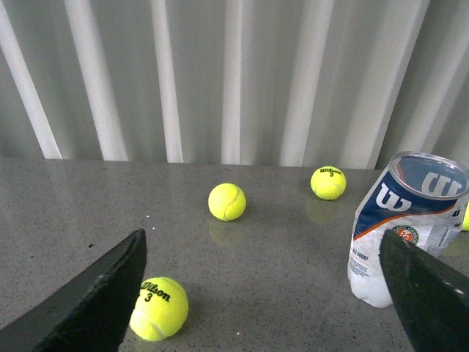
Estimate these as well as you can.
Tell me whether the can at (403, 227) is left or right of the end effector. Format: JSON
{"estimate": "right"}
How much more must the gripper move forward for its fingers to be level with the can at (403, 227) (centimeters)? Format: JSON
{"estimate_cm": 17.4}
